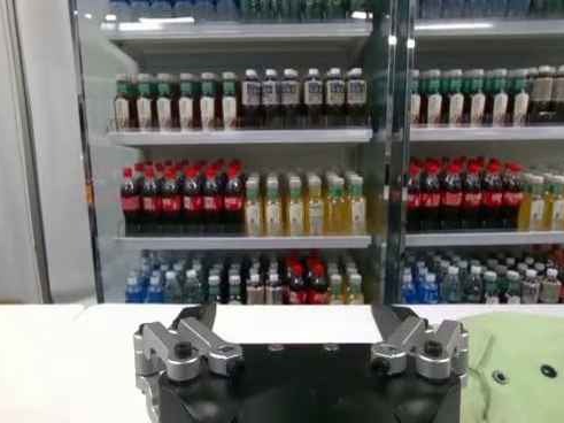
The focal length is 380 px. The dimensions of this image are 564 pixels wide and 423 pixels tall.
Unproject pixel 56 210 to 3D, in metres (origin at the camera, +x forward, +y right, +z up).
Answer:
(1.881, -1.142, 0.003)

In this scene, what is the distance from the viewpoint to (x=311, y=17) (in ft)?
4.186

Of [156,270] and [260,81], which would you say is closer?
[260,81]

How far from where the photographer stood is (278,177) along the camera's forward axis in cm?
141.7

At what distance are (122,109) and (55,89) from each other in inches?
31.79

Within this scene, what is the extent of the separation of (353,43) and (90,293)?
174.0 centimetres

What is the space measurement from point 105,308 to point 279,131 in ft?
2.688

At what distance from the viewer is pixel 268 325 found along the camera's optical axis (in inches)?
21.27

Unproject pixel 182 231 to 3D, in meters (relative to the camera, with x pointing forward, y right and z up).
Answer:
(1.305, -0.347, -0.070)

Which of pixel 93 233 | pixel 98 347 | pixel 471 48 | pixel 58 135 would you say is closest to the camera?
pixel 98 347

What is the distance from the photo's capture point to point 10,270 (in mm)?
1939

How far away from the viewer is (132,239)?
4.174 ft

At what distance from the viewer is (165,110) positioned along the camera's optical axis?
4.142 feet

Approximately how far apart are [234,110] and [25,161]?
1.240 metres

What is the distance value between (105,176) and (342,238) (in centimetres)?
82.6

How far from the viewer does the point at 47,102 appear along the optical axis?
5.907 ft

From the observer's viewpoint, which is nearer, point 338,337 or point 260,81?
point 338,337

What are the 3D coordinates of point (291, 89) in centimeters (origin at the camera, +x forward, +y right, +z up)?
(126.5, 3.0, 40.5)

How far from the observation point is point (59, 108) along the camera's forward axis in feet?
5.925

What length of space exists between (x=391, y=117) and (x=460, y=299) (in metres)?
0.693

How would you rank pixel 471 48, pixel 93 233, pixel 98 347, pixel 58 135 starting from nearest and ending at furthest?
pixel 98 347 → pixel 93 233 → pixel 471 48 → pixel 58 135

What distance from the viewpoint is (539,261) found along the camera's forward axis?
1.447 metres

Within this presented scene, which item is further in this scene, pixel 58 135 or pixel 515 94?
pixel 58 135
